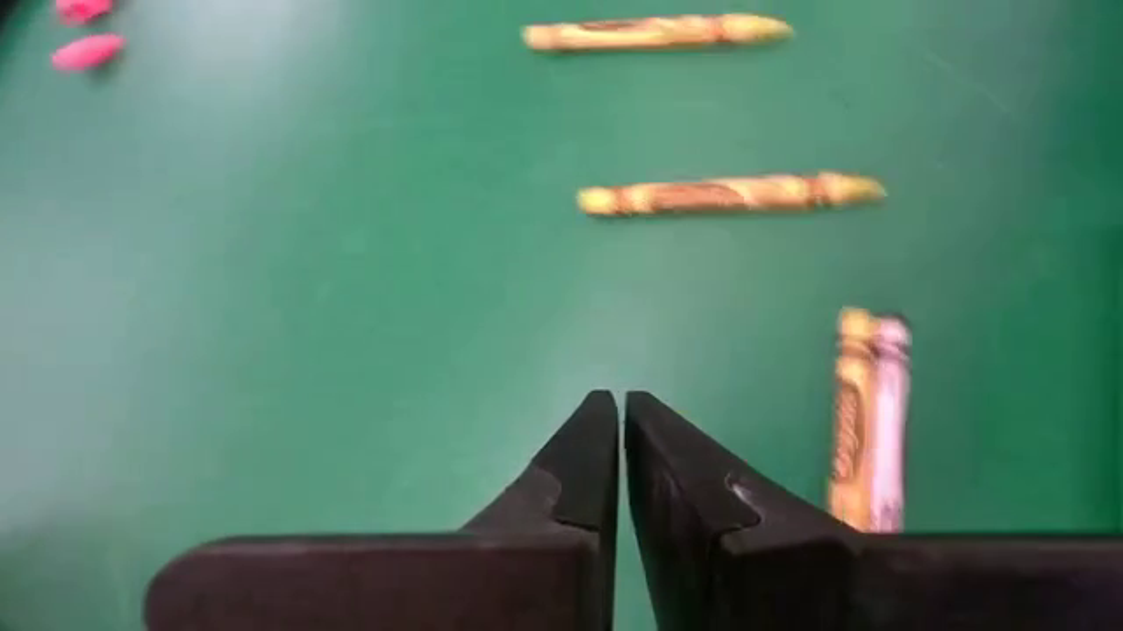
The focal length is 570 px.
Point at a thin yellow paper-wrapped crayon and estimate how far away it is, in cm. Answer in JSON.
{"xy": [672, 32], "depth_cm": 21.6}
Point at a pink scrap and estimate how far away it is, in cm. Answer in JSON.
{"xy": [92, 51], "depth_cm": 31.6}
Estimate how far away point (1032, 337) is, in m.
0.16
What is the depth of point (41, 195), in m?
0.30
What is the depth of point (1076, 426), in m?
0.15
